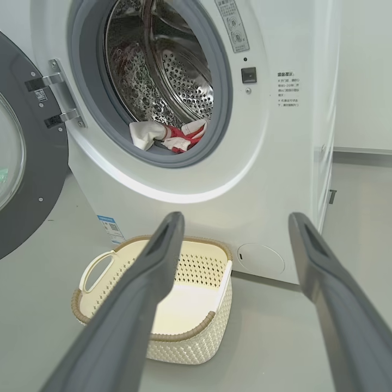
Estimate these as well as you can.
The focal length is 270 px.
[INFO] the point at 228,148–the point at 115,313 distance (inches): 15.9
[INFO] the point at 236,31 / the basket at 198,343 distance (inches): 17.7
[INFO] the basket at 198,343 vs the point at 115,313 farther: basket at 198,343
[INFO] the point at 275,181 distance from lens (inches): 16.6
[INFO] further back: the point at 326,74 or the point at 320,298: point at 326,74
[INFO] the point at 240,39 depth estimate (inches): 13.3
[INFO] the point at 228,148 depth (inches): 17.5
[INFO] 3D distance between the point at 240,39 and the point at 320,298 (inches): 13.9
